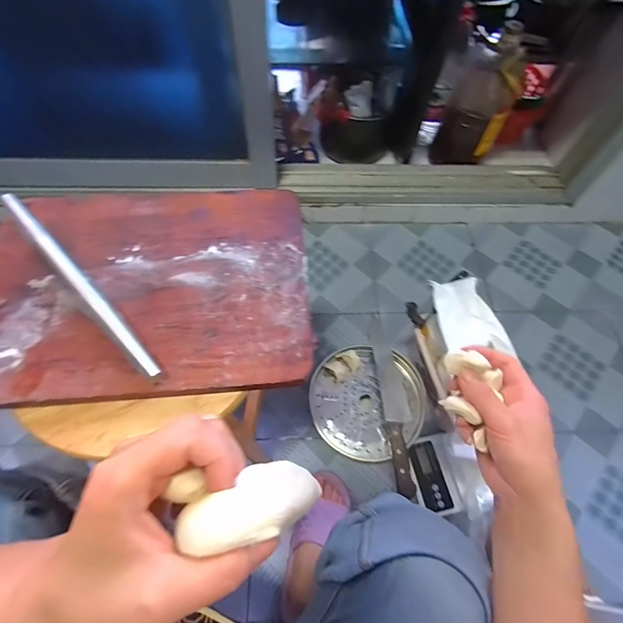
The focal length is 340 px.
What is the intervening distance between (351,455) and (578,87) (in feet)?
3.607

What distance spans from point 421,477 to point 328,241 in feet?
2.022

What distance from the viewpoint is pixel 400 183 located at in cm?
93.3

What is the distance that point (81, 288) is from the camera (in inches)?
13.02

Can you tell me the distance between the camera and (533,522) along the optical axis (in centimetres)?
26.5

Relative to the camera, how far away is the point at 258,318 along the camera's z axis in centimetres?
35.5

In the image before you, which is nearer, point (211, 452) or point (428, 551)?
point (211, 452)

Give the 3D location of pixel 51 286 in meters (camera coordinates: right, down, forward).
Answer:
(-0.272, -0.027, 0.359)

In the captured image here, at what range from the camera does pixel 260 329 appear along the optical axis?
0.349 metres

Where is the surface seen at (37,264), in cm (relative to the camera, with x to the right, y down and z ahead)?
(-29.1, -5.0, 36.5)

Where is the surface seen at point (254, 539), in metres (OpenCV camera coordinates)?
(-0.027, 0.106, 0.159)

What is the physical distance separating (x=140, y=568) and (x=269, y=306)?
0.804 feet

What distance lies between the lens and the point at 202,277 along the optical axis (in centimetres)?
37.8

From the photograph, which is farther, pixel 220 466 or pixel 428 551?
pixel 428 551

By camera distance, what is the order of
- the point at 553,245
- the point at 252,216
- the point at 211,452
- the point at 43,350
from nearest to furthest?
the point at 211,452
the point at 43,350
the point at 252,216
the point at 553,245

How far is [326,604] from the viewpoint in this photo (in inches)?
12.76

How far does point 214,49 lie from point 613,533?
1.212 m

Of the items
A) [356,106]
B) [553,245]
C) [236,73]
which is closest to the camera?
[236,73]

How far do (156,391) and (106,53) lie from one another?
0.986 metres

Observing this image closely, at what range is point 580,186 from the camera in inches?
34.59

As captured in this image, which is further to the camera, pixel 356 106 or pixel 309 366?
pixel 356 106

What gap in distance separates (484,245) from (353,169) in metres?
0.419

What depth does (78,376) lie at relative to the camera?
32.0 cm
